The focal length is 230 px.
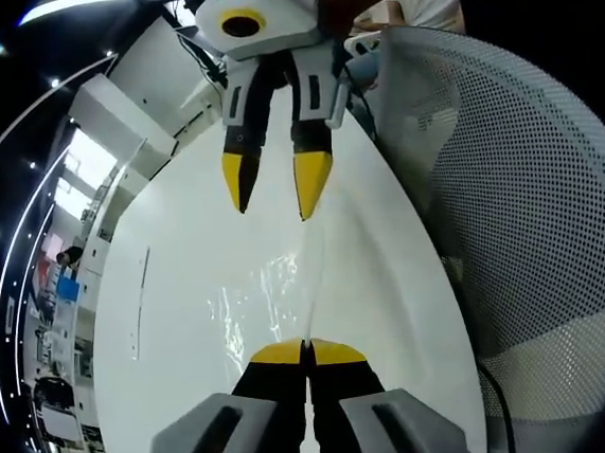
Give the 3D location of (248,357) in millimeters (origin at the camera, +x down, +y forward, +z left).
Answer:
(157, 231, 66)

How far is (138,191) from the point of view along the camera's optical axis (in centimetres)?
247.1

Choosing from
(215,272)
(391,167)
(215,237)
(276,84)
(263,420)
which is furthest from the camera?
(215,237)

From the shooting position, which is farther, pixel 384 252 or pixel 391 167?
pixel 391 167

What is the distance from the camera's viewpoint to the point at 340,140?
1.099 feet

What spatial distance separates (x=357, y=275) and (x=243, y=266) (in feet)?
0.536

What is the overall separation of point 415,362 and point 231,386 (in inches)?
8.58

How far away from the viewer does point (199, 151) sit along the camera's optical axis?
2.122 feet

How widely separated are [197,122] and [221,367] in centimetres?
479.1

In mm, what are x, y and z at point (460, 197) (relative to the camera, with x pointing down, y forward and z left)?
(-29, 171, -147)

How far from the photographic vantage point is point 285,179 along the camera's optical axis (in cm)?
35.1

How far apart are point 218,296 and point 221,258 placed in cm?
6.2

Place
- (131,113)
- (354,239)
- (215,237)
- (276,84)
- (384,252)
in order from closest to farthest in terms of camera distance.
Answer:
(276,84)
(384,252)
(354,239)
(215,237)
(131,113)

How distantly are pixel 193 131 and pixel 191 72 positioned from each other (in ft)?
4.379

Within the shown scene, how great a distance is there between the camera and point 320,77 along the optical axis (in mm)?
129

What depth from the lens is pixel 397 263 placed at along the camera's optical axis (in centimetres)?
20.7

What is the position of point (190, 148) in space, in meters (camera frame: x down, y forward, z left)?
(-0.296, 0.731, 0.420)

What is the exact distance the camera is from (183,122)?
405.0cm

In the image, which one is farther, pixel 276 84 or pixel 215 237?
pixel 215 237

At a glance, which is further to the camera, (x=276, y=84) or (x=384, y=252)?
(x=384, y=252)

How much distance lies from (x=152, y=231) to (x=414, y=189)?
666 mm

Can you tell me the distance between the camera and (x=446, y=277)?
0.573ft

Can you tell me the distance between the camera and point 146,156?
3.111 metres
